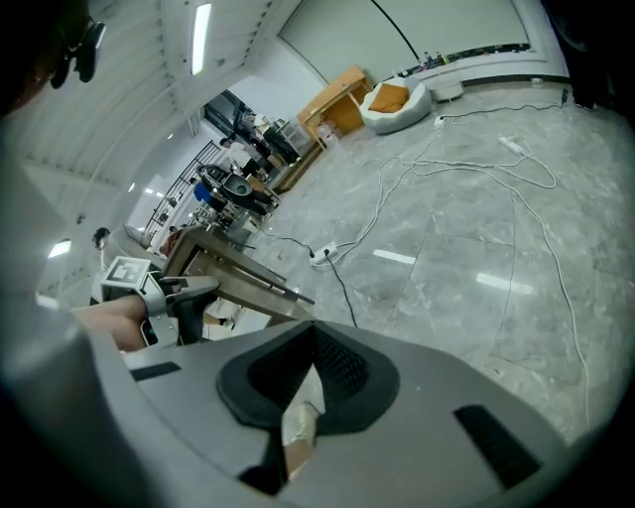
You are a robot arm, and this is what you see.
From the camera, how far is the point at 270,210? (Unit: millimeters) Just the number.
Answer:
2855
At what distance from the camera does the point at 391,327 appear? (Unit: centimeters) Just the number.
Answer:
51.8
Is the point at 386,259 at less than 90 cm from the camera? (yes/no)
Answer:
yes
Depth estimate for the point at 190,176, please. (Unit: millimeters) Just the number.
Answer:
4768
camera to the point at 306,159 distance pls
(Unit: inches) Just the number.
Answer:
117.4
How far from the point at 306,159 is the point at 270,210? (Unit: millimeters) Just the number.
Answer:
1384
